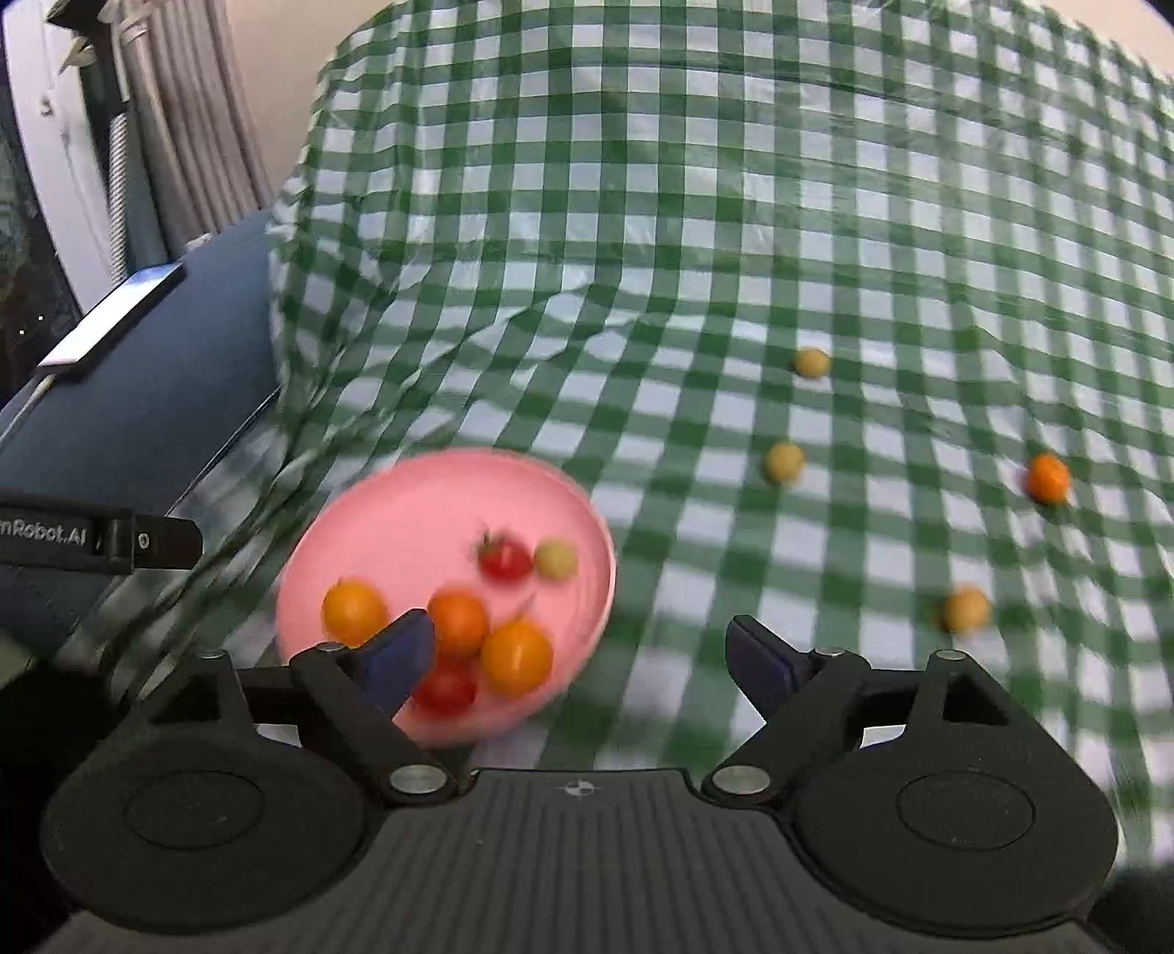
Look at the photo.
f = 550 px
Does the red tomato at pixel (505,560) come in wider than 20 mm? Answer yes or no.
yes

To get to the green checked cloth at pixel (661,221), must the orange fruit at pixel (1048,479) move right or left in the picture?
left

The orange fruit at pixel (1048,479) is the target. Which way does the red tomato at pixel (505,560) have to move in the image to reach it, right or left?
right

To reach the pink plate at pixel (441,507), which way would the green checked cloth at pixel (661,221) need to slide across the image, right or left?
left

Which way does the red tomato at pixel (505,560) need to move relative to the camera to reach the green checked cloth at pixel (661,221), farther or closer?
farther

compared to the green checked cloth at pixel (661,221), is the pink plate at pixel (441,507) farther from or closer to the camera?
closer

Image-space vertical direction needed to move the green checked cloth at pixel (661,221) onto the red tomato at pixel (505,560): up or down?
down

